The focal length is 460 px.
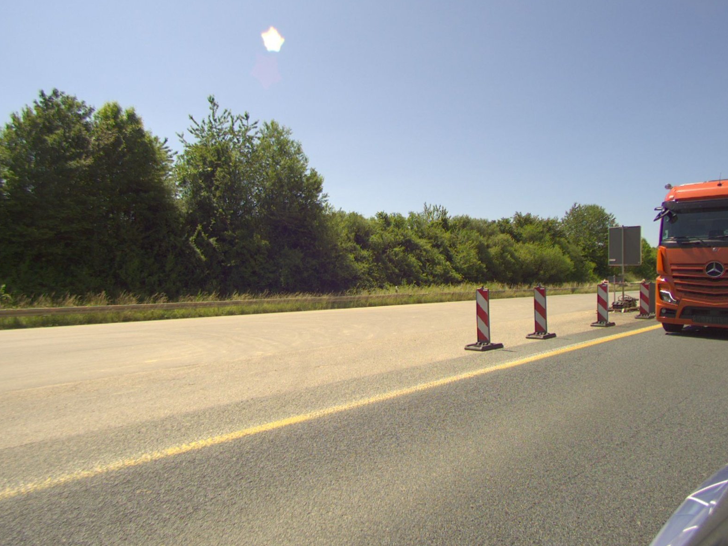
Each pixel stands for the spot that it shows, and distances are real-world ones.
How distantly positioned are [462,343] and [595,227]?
80869 mm

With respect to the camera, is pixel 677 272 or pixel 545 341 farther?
pixel 677 272

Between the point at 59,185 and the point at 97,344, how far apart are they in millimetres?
17599

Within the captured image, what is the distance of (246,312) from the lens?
25.4m

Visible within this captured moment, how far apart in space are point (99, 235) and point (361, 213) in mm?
23490

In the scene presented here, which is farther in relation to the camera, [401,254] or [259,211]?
[401,254]

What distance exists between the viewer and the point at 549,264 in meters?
60.3

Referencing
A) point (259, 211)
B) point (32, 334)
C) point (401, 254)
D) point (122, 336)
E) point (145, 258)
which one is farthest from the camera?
point (401, 254)

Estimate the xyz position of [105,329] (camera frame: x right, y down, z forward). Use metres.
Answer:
(-9.72, 2.04, 16.78)

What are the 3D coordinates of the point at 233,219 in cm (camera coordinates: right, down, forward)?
(-971, -387, 3369)

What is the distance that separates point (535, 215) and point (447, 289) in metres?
37.3

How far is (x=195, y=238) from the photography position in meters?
30.5

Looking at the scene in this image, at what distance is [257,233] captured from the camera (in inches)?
1261

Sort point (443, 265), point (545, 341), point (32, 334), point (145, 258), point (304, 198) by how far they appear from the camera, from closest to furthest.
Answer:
point (545, 341) → point (32, 334) → point (145, 258) → point (304, 198) → point (443, 265)

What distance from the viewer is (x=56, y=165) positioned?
2441cm

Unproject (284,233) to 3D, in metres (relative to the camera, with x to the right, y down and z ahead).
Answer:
(-6.42, -3.04, 36.73)

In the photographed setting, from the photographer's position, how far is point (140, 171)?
27872mm

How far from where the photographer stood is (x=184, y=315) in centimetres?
2299

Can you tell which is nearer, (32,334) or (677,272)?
(677,272)

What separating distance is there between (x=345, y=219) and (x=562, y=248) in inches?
1343

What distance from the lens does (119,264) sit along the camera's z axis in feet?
87.7

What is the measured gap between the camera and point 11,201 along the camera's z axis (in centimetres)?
2278

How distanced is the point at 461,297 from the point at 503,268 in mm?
13216
